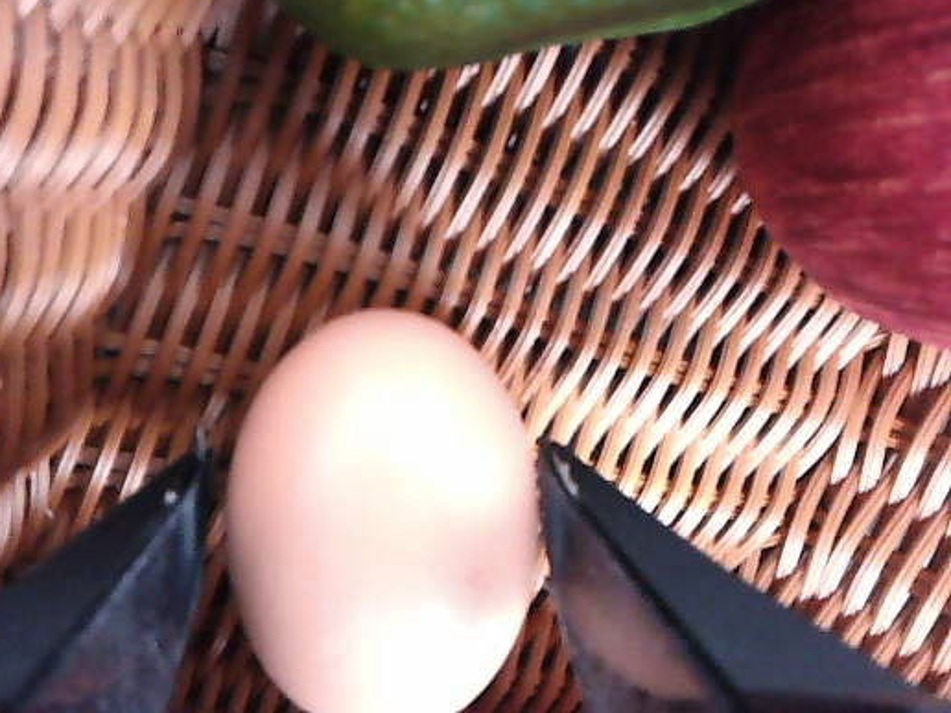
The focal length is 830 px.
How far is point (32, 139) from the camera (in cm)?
9.4
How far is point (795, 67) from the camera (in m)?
0.105
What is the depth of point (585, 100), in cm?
13.4
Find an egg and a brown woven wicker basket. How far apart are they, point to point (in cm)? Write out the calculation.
Egg: pixel (380, 513), depth ≈ 10.3 cm
Brown woven wicker basket: pixel (380, 216), depth ≈ 13.2 cm
Offset in the image plane ≈ 3.8 cm
Depth offset = 13.2 − 10.3 = 2.9 cm
Straight-line distance = √(offset in the image plane² + depth offset²) = √(3.8² + 2.9²) = 4.8 cm
